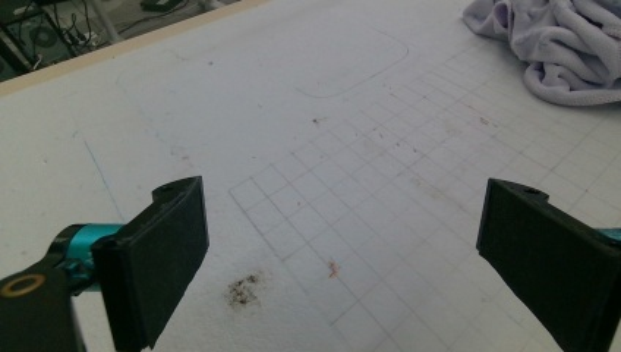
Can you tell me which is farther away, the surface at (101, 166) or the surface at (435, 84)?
the surface at (435, 84)
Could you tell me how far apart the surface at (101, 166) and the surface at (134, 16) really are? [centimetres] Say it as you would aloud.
two hundred eight centimetres
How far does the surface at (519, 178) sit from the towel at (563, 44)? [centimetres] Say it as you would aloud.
fifteen centimetres
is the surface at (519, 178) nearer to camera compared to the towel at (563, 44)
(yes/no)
yes
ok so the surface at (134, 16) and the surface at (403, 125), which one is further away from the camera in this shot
the surface at (134, 16)
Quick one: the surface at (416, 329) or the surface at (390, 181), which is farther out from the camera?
the surface at (390, 181)
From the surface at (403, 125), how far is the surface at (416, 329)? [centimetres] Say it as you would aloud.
seventeen centimetres
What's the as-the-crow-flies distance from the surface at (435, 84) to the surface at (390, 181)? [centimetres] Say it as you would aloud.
fourteen centimetres
